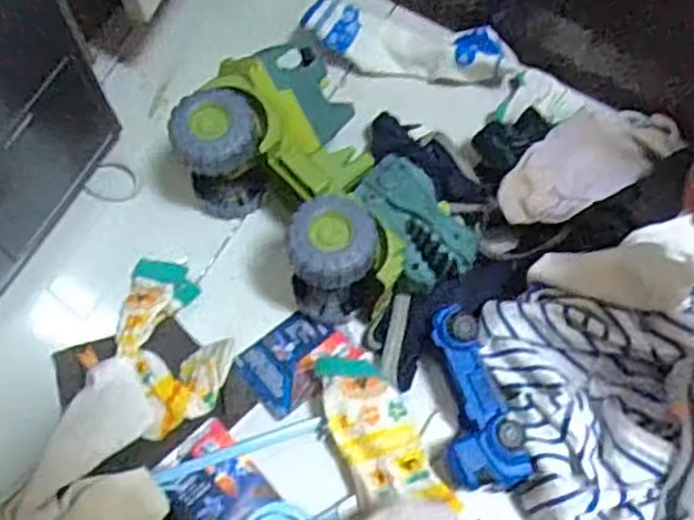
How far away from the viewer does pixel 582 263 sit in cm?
49.1

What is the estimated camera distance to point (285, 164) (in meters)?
0.50

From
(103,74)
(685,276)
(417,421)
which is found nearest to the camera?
(685,276)

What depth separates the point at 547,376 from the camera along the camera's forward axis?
1.601 ft

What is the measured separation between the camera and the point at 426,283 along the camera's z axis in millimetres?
503

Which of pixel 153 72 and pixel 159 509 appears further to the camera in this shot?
pixel 153 72

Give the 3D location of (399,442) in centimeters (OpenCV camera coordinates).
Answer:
(3.6, 12.3, 48.9)

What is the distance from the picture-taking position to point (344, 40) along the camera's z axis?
616 mm

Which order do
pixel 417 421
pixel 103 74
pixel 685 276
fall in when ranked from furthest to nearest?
pixel 103 74 > pixel 417 421 > pixel 685 276

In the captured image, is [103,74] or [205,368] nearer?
[205,368]

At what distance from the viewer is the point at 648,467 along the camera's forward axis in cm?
46.8

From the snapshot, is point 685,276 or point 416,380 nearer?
point 685,276

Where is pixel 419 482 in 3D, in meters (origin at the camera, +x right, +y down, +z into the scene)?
(0.048, 0.148, 0.480)

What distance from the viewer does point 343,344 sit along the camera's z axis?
0.54 m

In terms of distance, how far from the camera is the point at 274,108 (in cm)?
51.8

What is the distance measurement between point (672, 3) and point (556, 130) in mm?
119

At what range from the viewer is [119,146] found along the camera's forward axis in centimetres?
59.8

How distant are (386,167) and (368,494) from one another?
225mm

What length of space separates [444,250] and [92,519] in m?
0.30

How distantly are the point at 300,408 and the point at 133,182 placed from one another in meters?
0.23

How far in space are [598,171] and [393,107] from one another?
0.18 metres

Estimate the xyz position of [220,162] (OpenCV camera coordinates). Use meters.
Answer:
(-0.086, -0.066, 0.493)

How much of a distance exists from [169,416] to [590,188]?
13.72 inches
